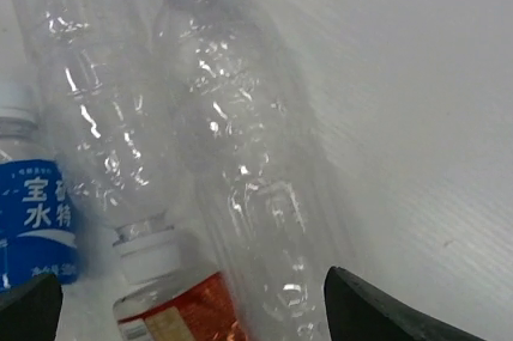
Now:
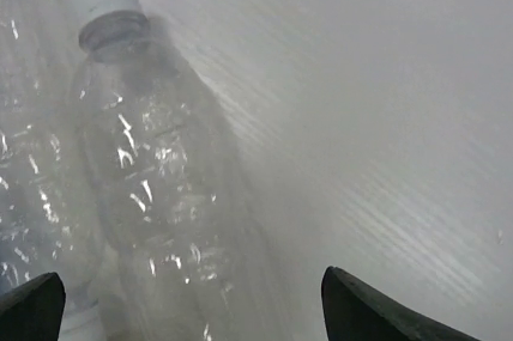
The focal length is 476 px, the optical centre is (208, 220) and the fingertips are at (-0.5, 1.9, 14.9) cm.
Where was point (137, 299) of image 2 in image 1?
[211, 218]
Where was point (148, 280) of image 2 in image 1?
[219, 202]
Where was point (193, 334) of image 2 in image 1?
[261, 250]
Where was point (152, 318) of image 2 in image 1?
[223, 237]
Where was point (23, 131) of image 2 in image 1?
[110, 62]
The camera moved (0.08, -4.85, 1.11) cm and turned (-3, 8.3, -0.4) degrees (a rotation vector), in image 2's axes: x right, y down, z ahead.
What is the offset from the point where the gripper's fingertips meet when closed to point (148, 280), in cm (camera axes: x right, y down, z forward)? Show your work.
Same point in image 1: (219, 202)
Lens distortion: small
With the camera's turn undone = (219, 202) rotated by (3, -8.3, 0.4) degrees = (150, 177)
Parallax in y = 177 - 280 = -103 px
Pixels from centre = 177 - 220 = -43 px
Depth = (focal length * move down - pixels from centre * move ahead) / parallax = (476 * (-4.85) - (-43) * 1.11) / (-103) = (-2308.6 - (-47.73)) / (-103) = -2260.87 / (-103) = 22.0 cm
Right of the camera = (x - centre x) * depth / focal length = (148 - 208) * 22.0 / 476 = -2.8 cm
Down from the camera = (y - centre y) * depth / focal length = (280 - 220) * 22.0 / 476 = 2.8 cm
From the fingertips = (right, down, depth) - fingertips = (-2.8, 2.8, 22.0) - (-0.5, 1.9, 14.9) = (-2.3, 0.9, 7.1) cm
Between the fingers? no
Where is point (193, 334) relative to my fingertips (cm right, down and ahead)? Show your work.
Same point in image 1: (261, 250)
Lens distortion: small
With the camera's turn undone = (261, 250) rotated by (3, -8.3, 0.4) degrees = (192, 225)
Parallax in y = 225 - 334 = -109 px
Pixels from centre = 225 - 220 = 5 px
Depth = (focal length * move down - pixels from centre * move ahead) / parallax = (476 * (-4.85) - 5 * 1.11) / (-109) = (-2308.6 - 5.55) / (-109) = -2314.15 / (-109) = 21.2 cm
Right of the camera = (x - centre x) * depth / focal length = (193 - 208) * 21.2 / 476 = -0.7 cm
Down from the camera = (y - centre y) * depth / focal length = (334 - 220) * 21.2 / 476 = 5.1 cm
From the fingertips = (right, down, depth) - fingertips = (-0.7, 5.1, 21.2) - (-0.5, 1.9, 14.9) = (-0.2, 3.2, 6.3) cm
Between the fingers? no
